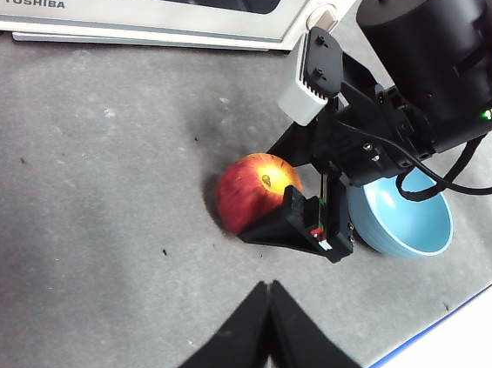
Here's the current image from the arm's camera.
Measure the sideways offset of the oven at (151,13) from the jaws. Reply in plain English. The lateral offset of the oven at (151,13) from the gripper fingertips is 0.11m left.
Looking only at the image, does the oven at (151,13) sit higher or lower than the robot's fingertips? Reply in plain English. In the image, the oven at (151,13) appears higher than the robot's fingertips.
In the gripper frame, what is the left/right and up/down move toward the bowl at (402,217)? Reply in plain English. Aligning the claw with the bowl at (402,217) in the gripper frame takes 0.16m right and 0.11m down.
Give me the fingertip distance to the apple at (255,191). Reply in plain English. From the fingertips, the distance to the apple at (255,191) comes to 0.20m.
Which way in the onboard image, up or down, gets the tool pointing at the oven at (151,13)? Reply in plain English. To face the oven at (151,13) head-on, the arm should shift in its camera frame up.
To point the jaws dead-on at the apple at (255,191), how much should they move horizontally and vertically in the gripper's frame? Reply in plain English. The sideways and vertical offset from the gripper's axis to the apple at (255,191) is 0.01m left and 0.04m down.
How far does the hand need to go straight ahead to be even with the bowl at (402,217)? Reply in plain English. The fingertips would come level with the bowl at (402,217) after a forward move of 0.32m.
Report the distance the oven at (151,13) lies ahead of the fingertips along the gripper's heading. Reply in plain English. In the gripper's forward direction, the gap from the tips to the oven at (151,13) measures 0.29m.
